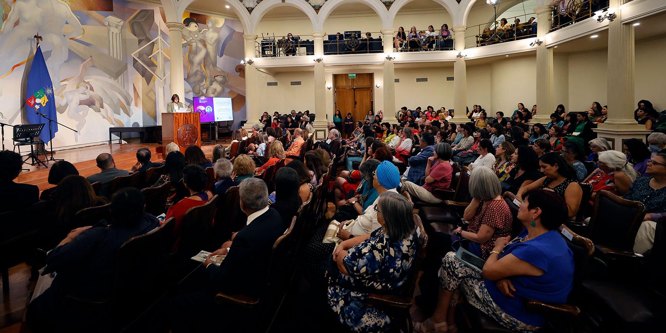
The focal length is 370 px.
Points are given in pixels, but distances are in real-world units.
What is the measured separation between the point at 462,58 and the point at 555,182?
448 inches

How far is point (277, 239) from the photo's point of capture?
6.24 feet

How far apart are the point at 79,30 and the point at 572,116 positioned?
46.5 ft

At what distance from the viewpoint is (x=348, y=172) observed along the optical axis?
552 centimetres

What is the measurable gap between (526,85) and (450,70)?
3.30m

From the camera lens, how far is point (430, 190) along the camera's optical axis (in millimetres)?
4238

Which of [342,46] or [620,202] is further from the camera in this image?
[342,46]

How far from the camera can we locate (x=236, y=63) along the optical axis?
16.1 metres

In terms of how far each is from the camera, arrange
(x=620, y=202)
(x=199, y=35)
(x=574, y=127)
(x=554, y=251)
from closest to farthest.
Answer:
(x=554, y=251) → (x=620, y=202) → (x=574, y=127) → (x=199, y=35)

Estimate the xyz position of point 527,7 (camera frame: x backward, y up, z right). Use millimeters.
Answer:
(-14828, 6373, 7786)

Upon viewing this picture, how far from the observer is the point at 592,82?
40.5ft

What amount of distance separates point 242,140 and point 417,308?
5879 millimetres

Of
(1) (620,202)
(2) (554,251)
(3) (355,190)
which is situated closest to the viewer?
(2) (554,251)

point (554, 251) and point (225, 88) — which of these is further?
point (225, 88)

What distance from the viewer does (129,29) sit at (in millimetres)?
13422

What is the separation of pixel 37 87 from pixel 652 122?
15073mm

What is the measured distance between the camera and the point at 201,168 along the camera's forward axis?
116 inches

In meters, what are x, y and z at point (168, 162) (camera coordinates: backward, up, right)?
(-3.78, 0.04, -1.68)

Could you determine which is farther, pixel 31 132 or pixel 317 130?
pixel 317 130

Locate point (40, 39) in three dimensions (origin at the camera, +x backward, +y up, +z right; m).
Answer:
(-9.92, 3.39, -7.83)

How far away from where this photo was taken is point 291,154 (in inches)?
246

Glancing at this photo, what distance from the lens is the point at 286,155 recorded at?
6.09 m

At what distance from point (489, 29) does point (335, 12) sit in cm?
648
